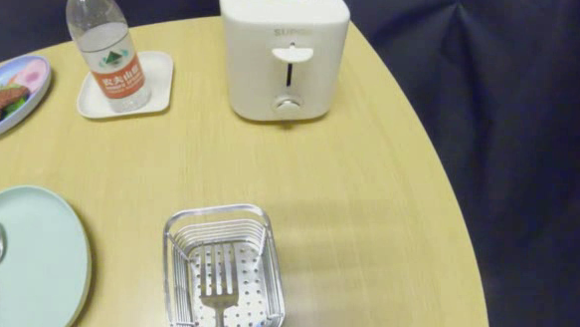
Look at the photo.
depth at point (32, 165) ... 0.32 meters
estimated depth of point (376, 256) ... 0.31 meters
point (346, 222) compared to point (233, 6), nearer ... point (233, 6)
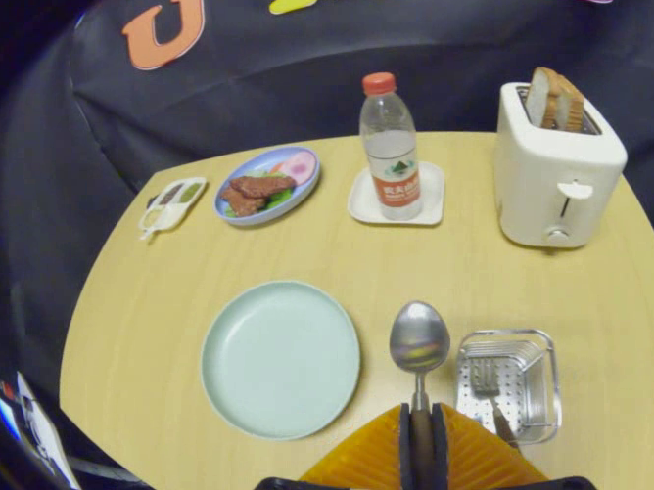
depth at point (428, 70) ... 0.55 meters
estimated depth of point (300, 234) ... 0.48 meters
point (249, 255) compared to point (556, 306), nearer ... point (556, 306)
